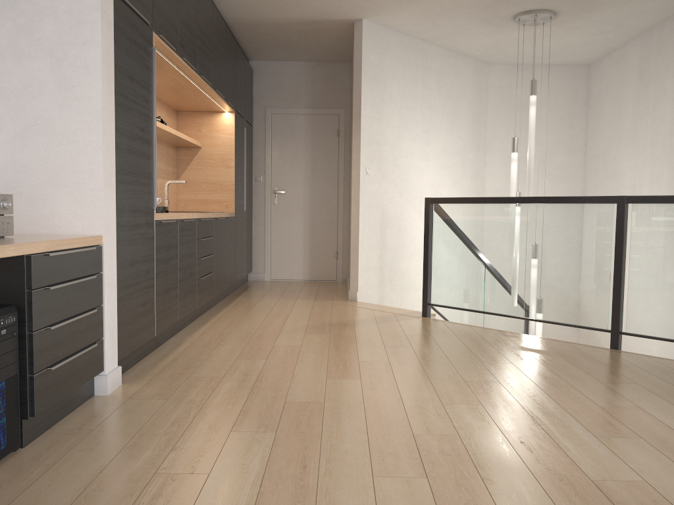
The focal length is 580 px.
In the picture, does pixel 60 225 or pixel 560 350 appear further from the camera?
pixel 560 350

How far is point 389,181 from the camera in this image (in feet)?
19.5

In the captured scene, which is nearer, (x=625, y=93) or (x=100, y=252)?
(x=100, y=252)

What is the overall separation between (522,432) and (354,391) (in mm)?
830

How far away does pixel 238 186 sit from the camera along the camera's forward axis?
623cm

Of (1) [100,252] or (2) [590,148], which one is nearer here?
(1) [100,252]

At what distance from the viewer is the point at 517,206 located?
4286 millimetres

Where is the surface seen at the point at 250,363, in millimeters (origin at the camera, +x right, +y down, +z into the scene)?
(-495, 635, 3340)

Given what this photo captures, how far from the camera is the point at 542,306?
418cm

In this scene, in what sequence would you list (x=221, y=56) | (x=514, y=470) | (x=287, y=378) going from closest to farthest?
(x=514, y=470), (x=287, y=378), (x=221, y=56)

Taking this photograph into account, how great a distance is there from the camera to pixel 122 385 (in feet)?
9.46

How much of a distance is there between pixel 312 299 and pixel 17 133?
11.5ft

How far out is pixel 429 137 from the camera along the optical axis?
20.9 ft

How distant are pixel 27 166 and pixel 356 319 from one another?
2.78 metres

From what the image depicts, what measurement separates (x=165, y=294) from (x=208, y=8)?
8.18 ft

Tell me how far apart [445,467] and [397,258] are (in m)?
4.16

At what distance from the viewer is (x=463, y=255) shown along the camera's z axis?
463 cm

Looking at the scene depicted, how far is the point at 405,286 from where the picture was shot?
6217 mm

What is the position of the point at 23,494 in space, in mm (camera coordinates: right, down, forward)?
(-954, 736, 1776)

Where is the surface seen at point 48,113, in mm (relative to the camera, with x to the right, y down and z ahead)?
(-1310, -632, 2650)

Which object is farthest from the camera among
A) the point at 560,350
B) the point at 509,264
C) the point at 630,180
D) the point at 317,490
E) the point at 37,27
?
the point at 630,180

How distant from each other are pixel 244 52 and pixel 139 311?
445 centimetres

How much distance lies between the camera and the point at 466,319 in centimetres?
536
